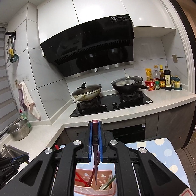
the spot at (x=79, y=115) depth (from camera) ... 81.6 cm.
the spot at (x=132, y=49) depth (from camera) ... 85.3 cm.
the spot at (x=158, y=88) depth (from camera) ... 91.7 cm.
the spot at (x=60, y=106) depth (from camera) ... 98.8 cm.
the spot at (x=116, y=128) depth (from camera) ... 69.4 cm.
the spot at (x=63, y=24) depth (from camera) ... 63.6 cm.
